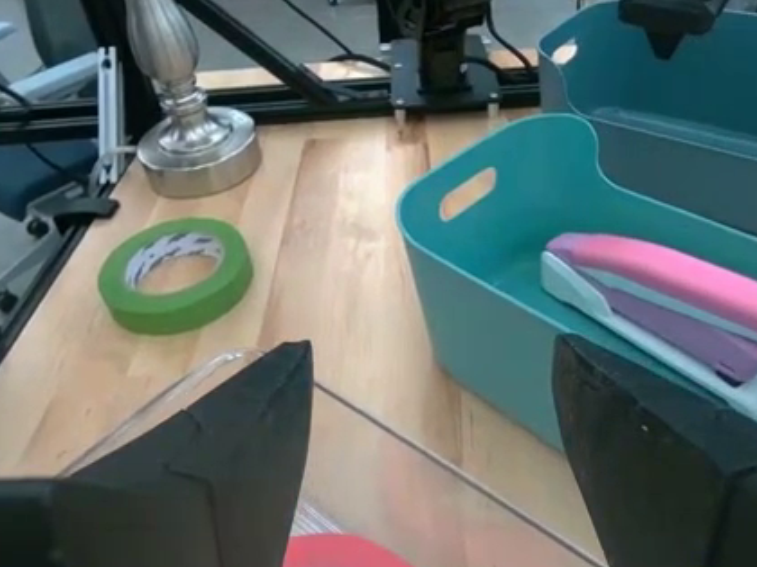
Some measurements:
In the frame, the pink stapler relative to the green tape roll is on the right.
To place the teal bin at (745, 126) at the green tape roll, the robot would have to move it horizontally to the left in the image.
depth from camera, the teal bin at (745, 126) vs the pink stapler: farther
